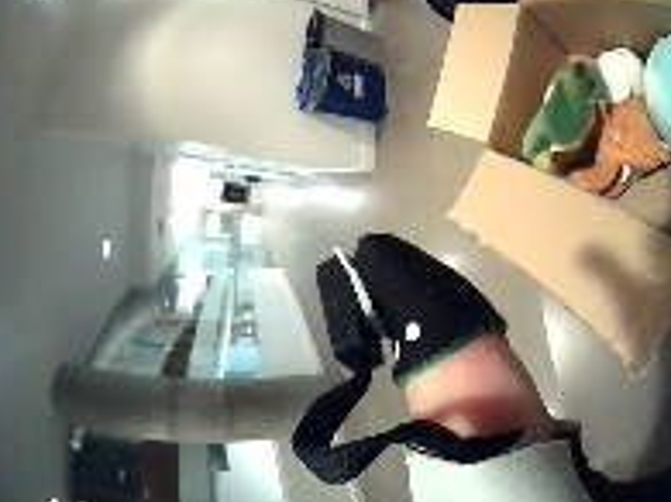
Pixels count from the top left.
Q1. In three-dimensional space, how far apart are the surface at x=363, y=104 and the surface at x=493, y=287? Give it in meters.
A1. 1.811

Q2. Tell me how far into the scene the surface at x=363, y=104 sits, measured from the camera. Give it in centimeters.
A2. 212.1

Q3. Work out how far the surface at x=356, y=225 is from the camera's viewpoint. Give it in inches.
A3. 106.3

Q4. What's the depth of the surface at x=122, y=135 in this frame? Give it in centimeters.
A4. 166.5

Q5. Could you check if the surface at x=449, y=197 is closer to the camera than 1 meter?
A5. No

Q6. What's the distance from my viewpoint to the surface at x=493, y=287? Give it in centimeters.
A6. 130.3

